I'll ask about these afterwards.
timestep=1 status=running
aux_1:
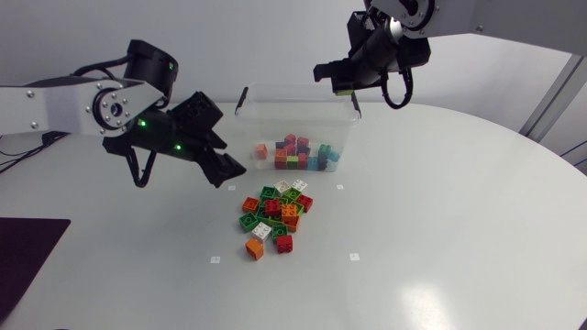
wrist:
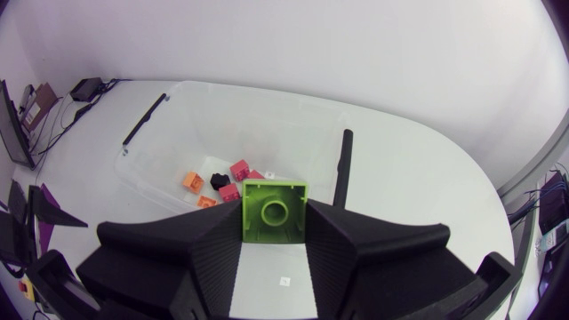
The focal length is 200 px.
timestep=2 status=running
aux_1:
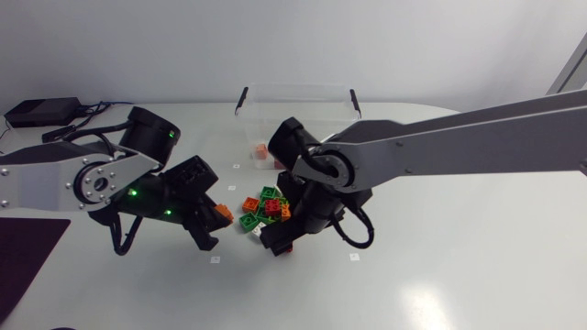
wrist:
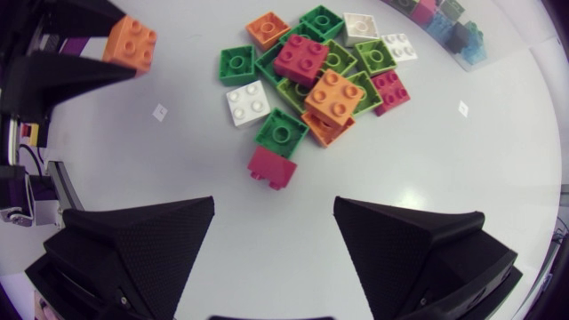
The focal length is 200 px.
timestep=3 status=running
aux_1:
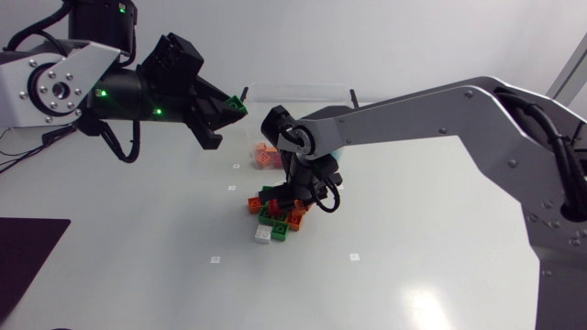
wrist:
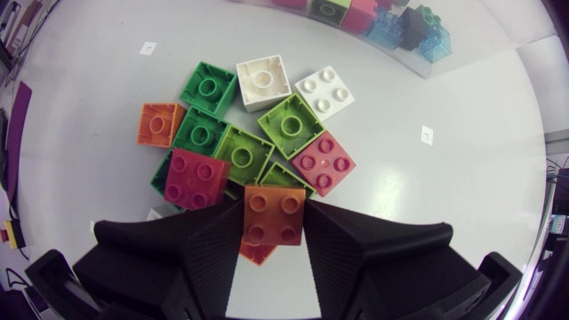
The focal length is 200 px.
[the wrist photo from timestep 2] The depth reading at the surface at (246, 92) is 16.4 cm.
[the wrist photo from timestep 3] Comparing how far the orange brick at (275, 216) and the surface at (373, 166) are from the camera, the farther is the surface at (373, 166).
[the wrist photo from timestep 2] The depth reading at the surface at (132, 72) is 9.5 cm.
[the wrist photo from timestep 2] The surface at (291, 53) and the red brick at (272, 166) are 8.3 cm apart.
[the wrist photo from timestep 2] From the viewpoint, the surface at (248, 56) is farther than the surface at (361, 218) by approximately 10.0 cm.
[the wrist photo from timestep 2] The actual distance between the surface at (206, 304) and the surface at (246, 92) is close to 23.0 cm.
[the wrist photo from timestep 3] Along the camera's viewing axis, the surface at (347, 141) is 14.7 cm out.
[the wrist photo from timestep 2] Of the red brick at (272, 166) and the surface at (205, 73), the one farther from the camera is the surface at (205, 73).
